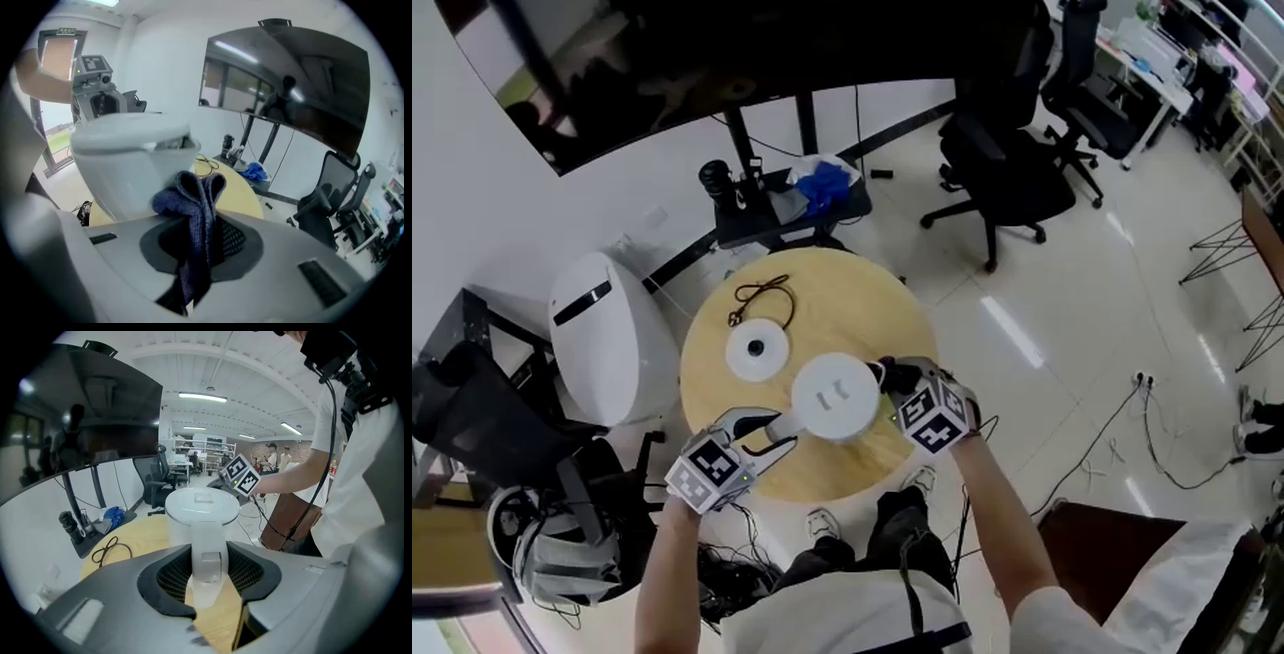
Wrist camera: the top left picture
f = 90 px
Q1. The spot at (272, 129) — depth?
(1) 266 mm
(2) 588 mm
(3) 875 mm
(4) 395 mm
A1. 2

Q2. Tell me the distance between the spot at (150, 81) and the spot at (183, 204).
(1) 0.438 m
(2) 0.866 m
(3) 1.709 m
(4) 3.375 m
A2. 3

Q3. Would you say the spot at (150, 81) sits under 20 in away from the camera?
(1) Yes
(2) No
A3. 2

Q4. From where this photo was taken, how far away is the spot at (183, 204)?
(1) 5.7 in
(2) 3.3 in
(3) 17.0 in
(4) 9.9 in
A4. 2

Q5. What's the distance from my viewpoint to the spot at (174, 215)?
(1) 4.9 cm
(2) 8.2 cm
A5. 2

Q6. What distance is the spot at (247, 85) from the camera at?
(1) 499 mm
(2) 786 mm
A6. 1

